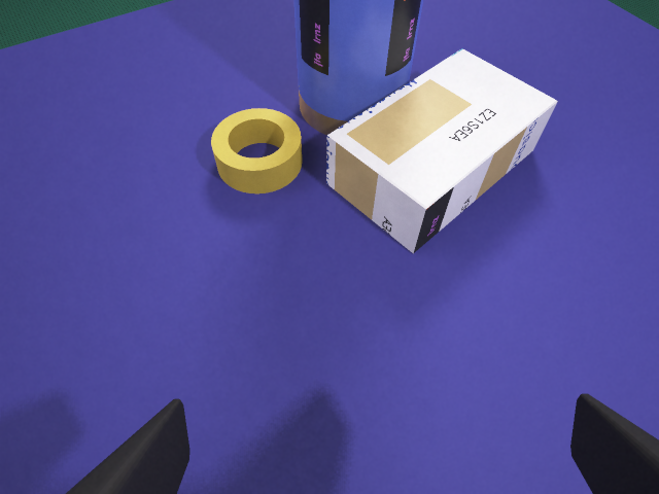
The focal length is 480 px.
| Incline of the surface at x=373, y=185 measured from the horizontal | 90° |
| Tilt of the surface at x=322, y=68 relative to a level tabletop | 90° |
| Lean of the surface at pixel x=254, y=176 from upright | 0° |
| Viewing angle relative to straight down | 34° |
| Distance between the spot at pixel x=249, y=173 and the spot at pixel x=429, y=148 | 0.10 meters |
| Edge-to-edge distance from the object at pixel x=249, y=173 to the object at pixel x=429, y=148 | 0.02 meters |
